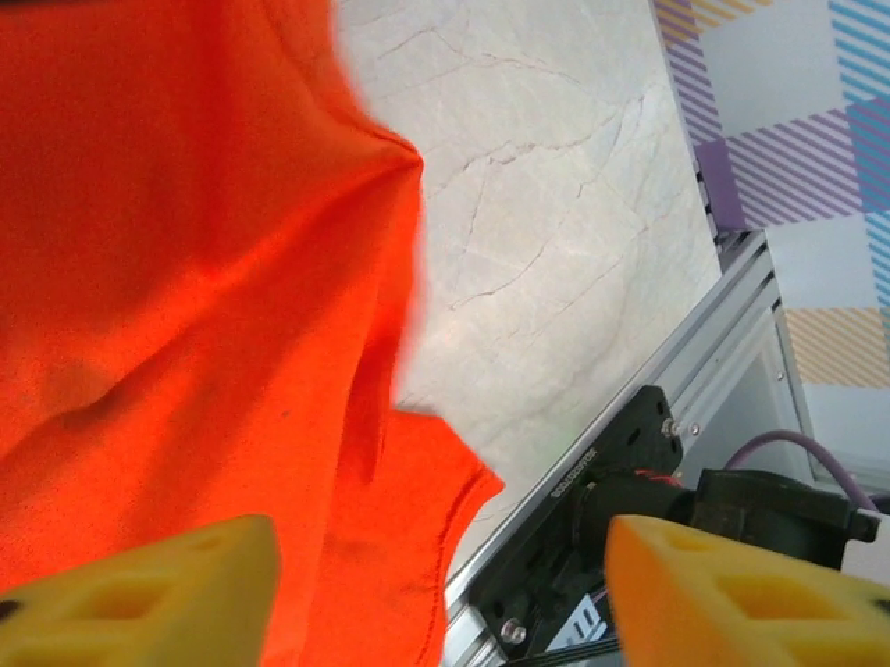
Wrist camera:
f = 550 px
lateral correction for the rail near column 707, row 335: Right.
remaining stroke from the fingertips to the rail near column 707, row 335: 0.330 metres.
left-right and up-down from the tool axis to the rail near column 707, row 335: Right: 0.221 metres, down: 0.123 metres.
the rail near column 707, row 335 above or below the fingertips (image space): Above.
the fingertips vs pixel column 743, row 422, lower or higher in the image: Lower.
